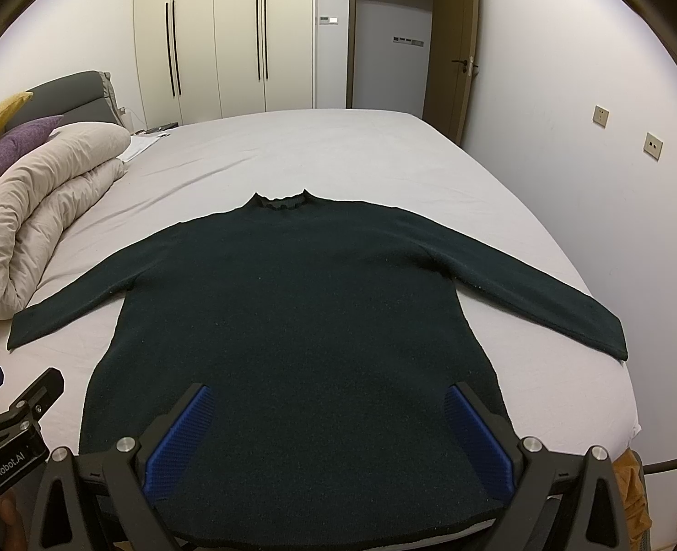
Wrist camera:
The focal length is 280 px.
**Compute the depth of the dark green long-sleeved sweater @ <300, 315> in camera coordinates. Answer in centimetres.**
Close to 31.3 centimetres.

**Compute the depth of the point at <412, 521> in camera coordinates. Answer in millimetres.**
152 millimetres, roughly.

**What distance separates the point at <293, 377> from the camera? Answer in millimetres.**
About 254 millimetres.

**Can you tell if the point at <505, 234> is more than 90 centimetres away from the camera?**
No.

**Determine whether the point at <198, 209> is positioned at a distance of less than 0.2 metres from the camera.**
No.

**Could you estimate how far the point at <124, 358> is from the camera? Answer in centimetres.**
Somewhere near 25.8 centimetres.

